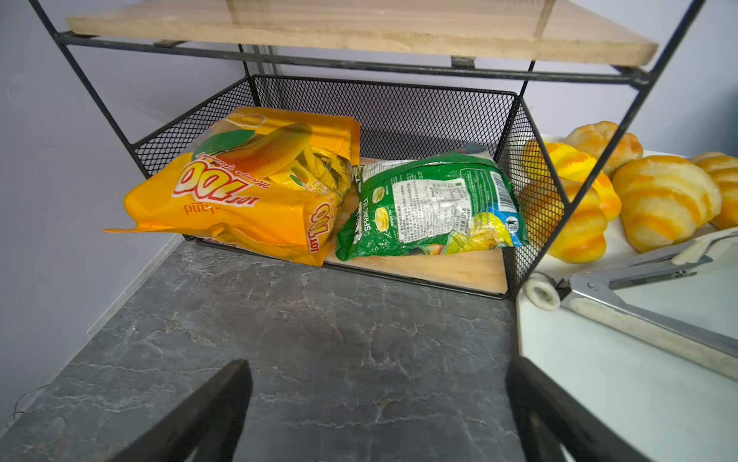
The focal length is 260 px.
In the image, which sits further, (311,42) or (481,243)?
(481,243)

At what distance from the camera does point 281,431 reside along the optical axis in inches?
6.18

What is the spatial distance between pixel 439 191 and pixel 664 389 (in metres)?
0.19

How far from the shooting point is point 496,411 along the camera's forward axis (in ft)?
0.54

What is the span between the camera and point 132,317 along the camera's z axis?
206 millimetres

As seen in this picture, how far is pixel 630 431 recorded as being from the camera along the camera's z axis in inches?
6.02

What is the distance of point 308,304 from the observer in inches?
8.37

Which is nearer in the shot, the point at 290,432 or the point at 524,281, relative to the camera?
the point at 290,432

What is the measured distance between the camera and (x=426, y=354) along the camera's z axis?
0.19 metres

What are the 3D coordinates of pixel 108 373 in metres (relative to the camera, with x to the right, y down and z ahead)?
(-0.183, 0.094, 0.179)

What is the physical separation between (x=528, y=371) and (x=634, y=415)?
15.0cm

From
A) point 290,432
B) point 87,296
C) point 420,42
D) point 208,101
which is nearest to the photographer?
point 420,42

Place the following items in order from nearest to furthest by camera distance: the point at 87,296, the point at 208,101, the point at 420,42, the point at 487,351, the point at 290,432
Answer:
the point at 420,42
the point at 290,432
the point at 487,351
the point at 87,296
the point at 208,101

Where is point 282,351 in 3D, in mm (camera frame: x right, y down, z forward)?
(-66, 84, 188)

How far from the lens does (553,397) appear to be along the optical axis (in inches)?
2.76

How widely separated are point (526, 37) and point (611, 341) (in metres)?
0.20

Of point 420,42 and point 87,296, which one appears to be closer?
point 420,42

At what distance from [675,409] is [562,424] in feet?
0.58

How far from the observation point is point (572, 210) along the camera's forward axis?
0.477ft

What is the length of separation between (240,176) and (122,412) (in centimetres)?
15.9

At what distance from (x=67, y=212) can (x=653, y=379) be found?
0.43 m

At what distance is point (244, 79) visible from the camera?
0.965 feet

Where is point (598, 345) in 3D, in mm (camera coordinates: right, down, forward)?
(160, 78, 184)
